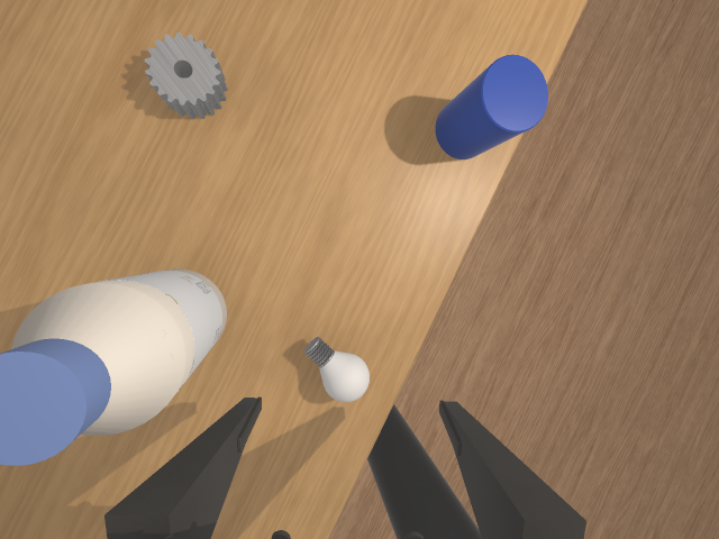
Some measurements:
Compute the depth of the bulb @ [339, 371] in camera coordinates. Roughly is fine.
211 millimetres from the camera.
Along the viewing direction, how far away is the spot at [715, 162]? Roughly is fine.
That's 1336 millimetres.
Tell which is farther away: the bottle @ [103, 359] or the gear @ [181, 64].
I'd go with the gear.
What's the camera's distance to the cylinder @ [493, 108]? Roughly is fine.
It's 184 millimetres away.
